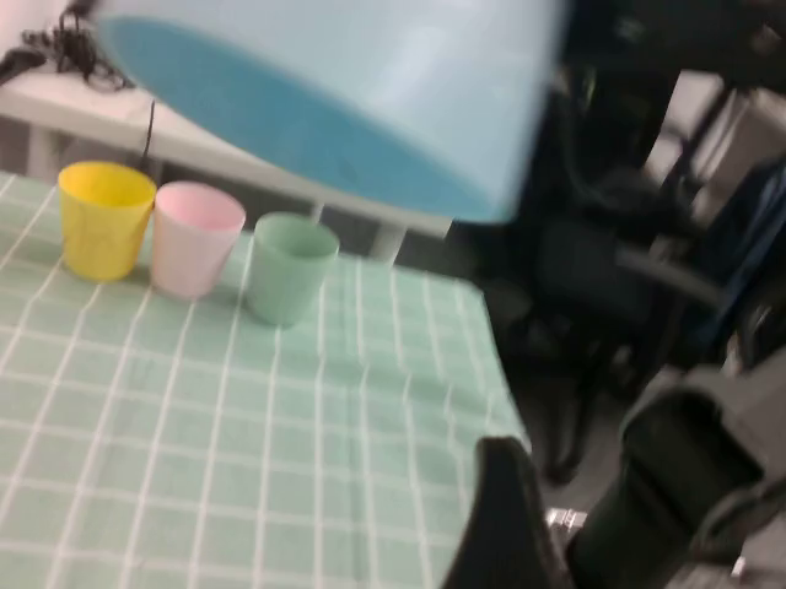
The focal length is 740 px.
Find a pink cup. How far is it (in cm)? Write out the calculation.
Pixel: (200, 220)
Opposite edges: (163, 291), (210, 187)
Size in the image = √((210 − 163)² + (291 − 187)²) = 114 px
Physical size ≈ 10.5 cm
Depth = focal length × physical size ÷ size in the image = 740 × 10.5 ÷ 114 = 68.2 cm
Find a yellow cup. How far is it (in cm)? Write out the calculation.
Pixel: (107, 196)
Opposite edges: (107, 162), (107, 280)
Size in the image = 280 − 162 = 118 px
Physical size ≈ 10.4 cm
Depth = focal length × physical size ÷ size in the image = 740 × 10.4 ÷ 118 = 65.2 cm
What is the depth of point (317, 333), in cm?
70.7
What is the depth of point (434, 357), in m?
0.741
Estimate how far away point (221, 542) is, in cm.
48.8
